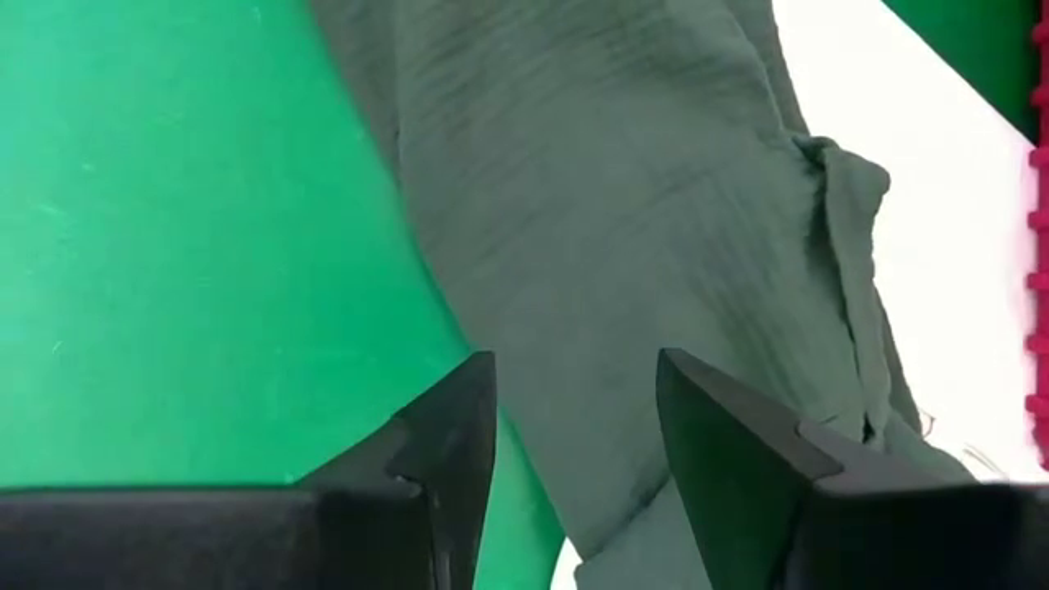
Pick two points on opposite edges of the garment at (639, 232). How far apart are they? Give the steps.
Real size ≈ 16.5 cm
Edges: (457, 318), (832, 141)
Size in the image = √((832 − 457)² + (318 − 141)²) = 415 px
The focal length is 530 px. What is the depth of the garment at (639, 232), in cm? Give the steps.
Depth = focal length × real size ÷ size in the image = 530 × 16.5 ÷ 415 = 21.1 cm
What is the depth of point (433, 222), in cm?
21.6
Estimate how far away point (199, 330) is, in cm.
21.0
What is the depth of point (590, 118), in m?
0.210
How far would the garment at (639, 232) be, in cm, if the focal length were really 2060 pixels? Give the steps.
Depth = focal length × real size ÷ size in the image = 2060 × 16.5 ÷ 415 = 81.9 cm
